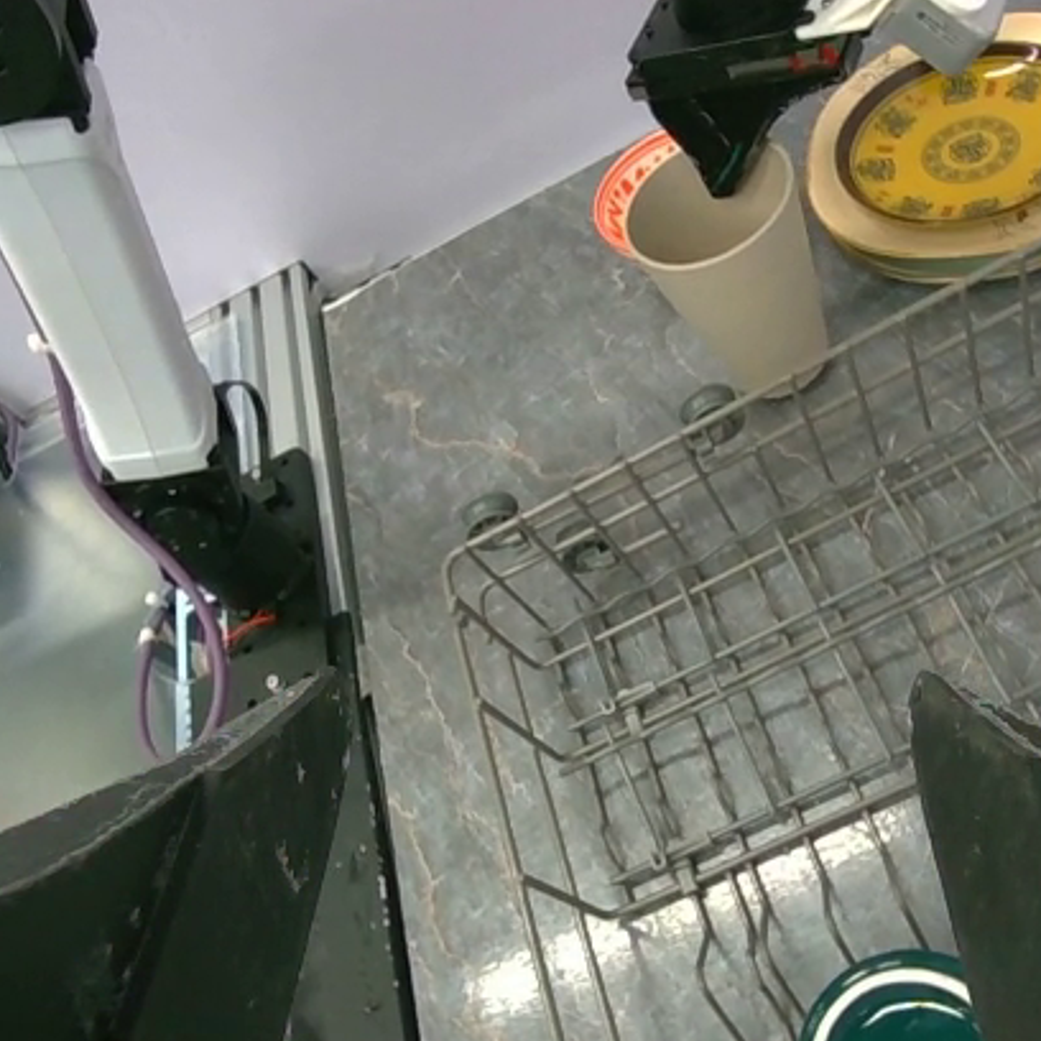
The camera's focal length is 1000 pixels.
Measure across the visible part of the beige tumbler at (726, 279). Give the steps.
Real size ≈ 11.1 cm
Opposite edges: (706, 189), (751, 390)
Size in pixels = √((751 - 706)² + (390 - 189)²) = 206 px
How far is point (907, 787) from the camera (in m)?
0.449
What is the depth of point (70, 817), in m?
0.094
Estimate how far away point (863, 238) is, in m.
0.567
